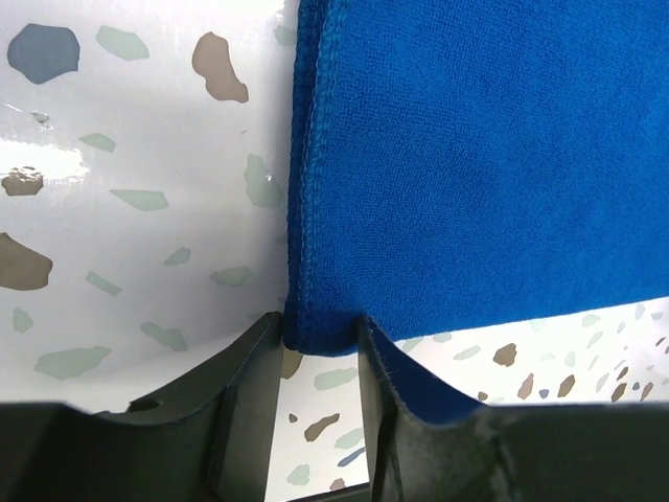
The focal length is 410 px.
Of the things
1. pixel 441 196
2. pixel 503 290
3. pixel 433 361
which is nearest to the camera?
pixel 441 196

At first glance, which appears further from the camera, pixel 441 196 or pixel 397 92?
pixel 441 196

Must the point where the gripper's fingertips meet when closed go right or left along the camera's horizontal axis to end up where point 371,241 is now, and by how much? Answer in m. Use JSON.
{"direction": "right", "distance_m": 0.019}

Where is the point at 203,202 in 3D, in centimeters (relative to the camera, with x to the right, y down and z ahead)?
(-4.3, -1.6, 12.7)

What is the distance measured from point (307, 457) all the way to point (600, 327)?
0.195 m

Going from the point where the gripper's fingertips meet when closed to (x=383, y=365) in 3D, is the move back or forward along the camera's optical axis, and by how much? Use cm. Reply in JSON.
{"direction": "back", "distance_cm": 5.4}

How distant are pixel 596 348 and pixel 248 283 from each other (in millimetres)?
237

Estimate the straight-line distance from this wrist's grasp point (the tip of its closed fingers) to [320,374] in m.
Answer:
0.040

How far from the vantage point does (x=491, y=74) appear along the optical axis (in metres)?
0.135

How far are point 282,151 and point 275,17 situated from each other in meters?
0.038

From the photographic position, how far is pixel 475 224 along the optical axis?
158 millimetres

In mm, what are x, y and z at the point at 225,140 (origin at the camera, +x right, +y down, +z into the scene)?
(-35, -34, 122)

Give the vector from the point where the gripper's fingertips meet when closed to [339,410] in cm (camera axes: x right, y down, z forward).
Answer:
(0.7, 4.9, 4.3)

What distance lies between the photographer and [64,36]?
0.320 ft

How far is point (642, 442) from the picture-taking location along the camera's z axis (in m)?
0.032

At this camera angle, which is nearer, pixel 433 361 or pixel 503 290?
pixel 503 290

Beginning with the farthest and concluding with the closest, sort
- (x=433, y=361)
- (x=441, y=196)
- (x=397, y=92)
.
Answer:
1. (x=433, y=361)
2. (x=441, y=196)
3. (x=397, y=92)

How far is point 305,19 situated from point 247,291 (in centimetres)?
8.9

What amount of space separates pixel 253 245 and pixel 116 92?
59 mm

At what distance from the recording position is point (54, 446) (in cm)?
3.2

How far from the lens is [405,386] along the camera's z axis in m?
0.082

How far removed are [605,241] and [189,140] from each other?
0.190 m

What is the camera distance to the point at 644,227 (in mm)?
204

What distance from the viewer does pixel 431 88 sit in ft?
0.422

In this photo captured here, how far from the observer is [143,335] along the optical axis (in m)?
0.138

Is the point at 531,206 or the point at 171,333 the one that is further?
the point at 531,206

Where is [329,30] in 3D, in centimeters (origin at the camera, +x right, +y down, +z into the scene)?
(-0.3, -6.1, 11.1)
